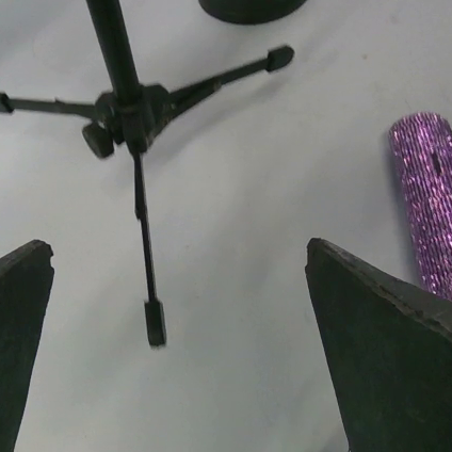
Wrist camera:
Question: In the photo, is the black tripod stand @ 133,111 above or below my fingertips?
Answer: Above

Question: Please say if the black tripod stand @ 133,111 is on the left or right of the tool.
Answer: Left

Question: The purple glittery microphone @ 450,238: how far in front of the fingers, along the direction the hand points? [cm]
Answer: 5.9 cm

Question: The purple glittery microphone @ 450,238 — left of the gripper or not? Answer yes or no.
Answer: No

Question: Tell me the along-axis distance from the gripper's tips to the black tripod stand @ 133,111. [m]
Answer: 0.114 m

